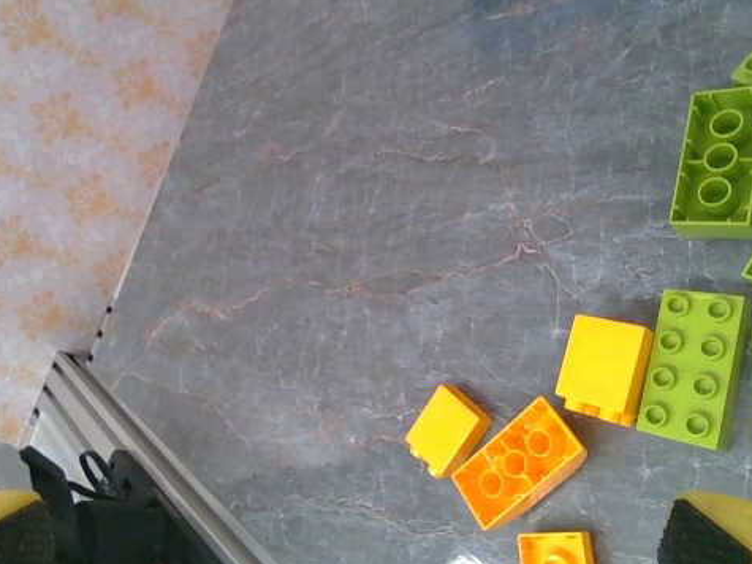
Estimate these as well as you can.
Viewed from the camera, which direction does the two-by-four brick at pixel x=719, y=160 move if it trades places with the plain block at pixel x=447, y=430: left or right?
left
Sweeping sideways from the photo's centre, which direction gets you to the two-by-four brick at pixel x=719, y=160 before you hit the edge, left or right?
right
